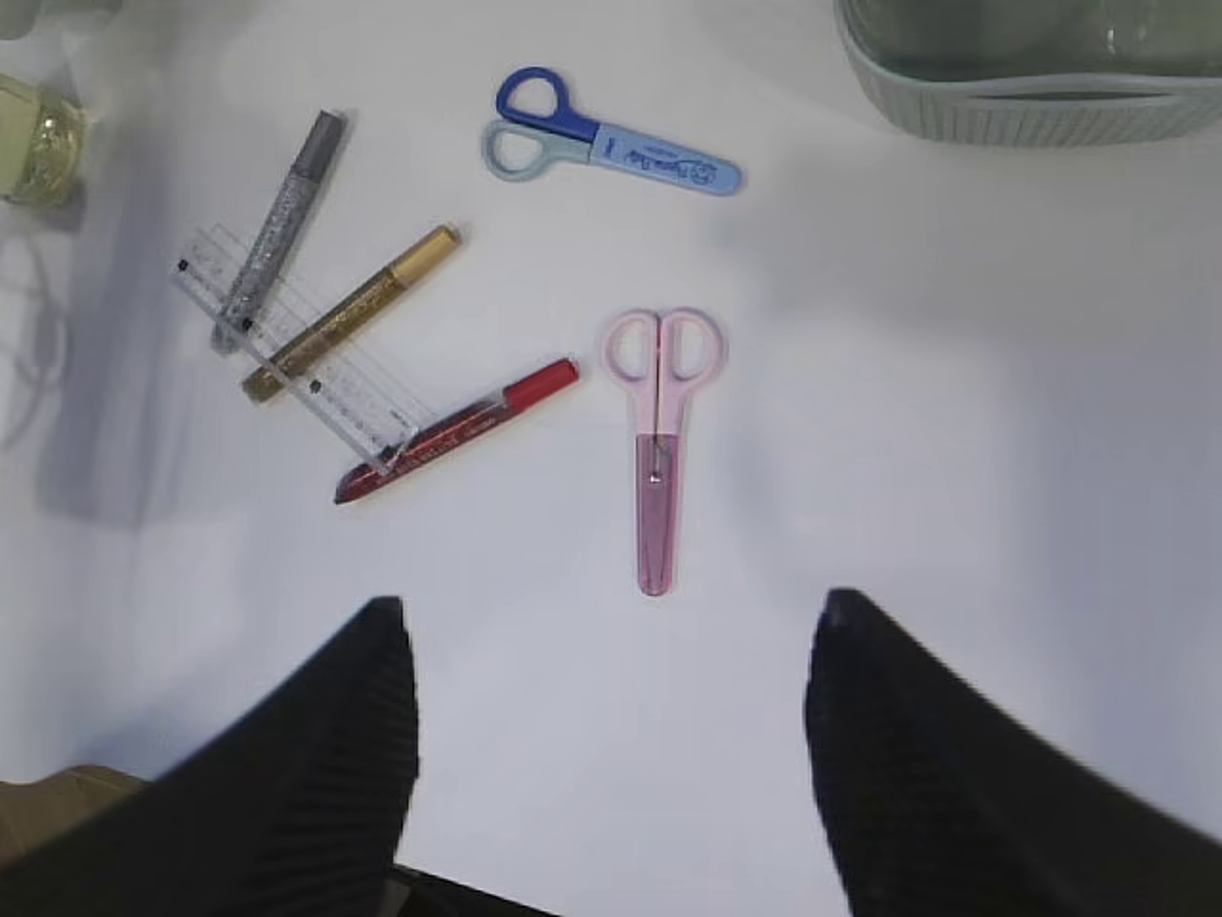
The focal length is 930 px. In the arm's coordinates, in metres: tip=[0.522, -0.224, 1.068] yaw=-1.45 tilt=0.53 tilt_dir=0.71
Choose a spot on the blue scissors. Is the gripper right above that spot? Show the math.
Blue scissors: at (566, 134)
Going straight down, the gripper lands at: (803, 489)
Offset right in the image ~ -0.106 m
Offset up in the image ~ 0.160 m
Image right, in the arm's axes = (cos(yaw), sin(yaw)) = (cos(-1.45), sin(-1.45)) = (0.121, -0.993)
Image up, in the arm's axes = (-sin(yaw), cos(yaw)) = (0.993, 0.121)
Move = offset right * image right + offset up * image up = -0.106 * (0.121, -0.993) + 0.160 * (0.993, 0.121) = (0.146, 0.125) m
New position = tip + move = (0.522, -0.224) + (0.146, 0.125) = (0.668, -0.099) m
Length of the move = sqrt(0.146**2 + 0.125**2) = 0.192 m
Lined up (within 0.02 m)? 0.192 >= 0.02, so no
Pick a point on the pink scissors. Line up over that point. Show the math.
Pink scissors: at (659, 390)
Going straight down, the gripper lands at: (803, 489)
Offset right in the image ~ -0.061 m
Offset up in the image ~ 0.042 m
Image right, in the arm's axes = (cos(yaw), sin(yaw)) = (cos(-1.45), sin(-1.45)) = (0.121, -0.993)
Image up, in the arm's axes = (-sin(yaw), cos(yaw)) = (0.993, 0.121)
Move = offset right * image right + offset up * image up = -0.061 * (0.121, -0.993) + 0.042 * (0.993, 0.121) = (0.034, 0.066) m
New position = tip + move = (0.522, -0.224) + (0.034, 0.066) = (0.556, -0.158) m
Length of the move = sqrt(0.034**2 + 0.066**2) = 0.074 m
Lined up already (within 0.02 m)? 0.074 >= 0.02, so no
